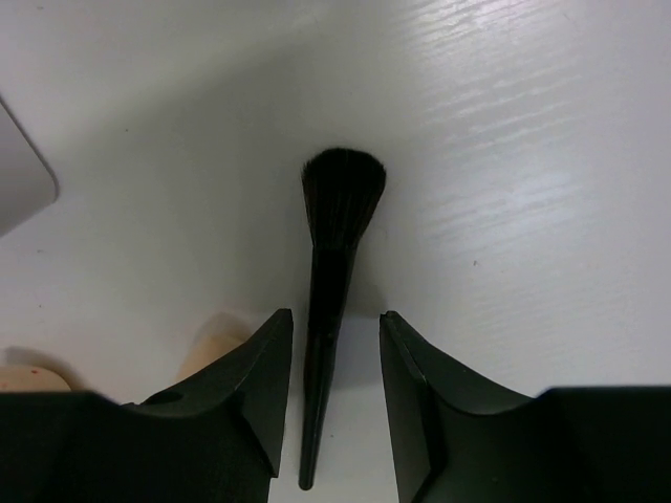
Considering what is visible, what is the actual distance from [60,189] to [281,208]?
0.241ft

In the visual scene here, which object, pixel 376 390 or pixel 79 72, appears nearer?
pixel 79 72

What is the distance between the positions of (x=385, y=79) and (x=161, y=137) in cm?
6.9

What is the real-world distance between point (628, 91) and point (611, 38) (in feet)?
0.052

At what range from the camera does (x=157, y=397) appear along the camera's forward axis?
7.2cm

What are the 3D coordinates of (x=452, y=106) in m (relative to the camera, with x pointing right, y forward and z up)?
(0.031, 0.118, 0.043)

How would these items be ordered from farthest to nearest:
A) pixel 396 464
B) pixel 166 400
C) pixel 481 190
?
pixel 481 190, pixel 396 464, pixel 166 400

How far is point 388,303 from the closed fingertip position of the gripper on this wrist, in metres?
0.020

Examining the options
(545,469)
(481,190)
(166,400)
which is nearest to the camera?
(545,469)

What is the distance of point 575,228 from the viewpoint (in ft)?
0.445

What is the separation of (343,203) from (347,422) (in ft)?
0.363

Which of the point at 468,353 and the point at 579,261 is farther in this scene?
the point at 468,353

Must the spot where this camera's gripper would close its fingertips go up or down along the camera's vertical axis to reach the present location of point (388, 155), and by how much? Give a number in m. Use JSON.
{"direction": "up", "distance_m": 0.052}

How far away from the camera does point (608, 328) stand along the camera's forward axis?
15.6 centimetres

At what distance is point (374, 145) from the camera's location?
0.406ft

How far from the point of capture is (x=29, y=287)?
155 millimetres

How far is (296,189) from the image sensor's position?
0.132 metres

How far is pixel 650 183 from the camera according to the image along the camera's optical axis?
0.127 metres

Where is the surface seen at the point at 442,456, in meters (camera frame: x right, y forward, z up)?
(0.014, 0.058, -0.028)

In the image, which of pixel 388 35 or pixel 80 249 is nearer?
pixel 388 35

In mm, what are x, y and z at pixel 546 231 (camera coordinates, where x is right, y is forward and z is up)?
(68, 136, 9)

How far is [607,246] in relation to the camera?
0.138 metres

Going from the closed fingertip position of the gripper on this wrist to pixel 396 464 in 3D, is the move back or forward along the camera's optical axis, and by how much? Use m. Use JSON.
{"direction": "back", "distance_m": 0.042}

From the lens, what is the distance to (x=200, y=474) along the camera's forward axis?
57mm

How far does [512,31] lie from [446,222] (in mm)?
57

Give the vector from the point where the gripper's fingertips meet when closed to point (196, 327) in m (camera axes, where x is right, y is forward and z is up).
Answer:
(-0.055, 0.013, -0.006)

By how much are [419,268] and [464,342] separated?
39mm
